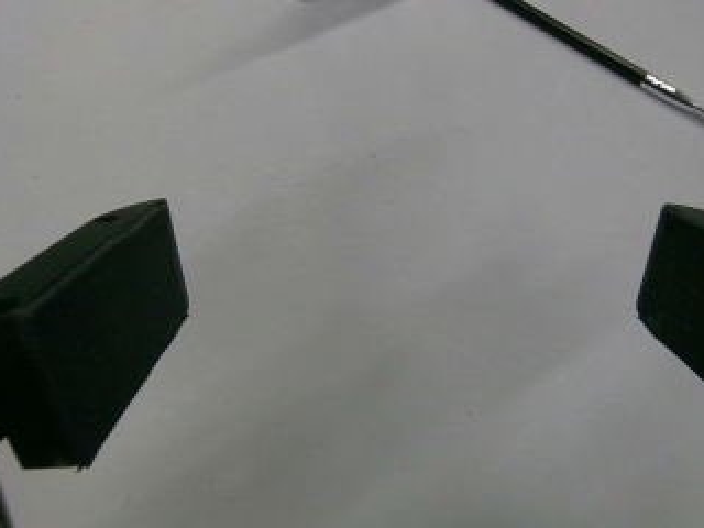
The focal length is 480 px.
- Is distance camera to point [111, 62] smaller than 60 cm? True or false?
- true
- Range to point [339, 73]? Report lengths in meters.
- 0.216 m
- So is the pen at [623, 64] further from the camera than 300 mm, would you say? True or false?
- false
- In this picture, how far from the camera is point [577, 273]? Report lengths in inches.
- 6.5 in
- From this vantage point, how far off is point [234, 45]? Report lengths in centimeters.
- 22.8 cm
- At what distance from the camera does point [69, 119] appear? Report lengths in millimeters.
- 213 mm
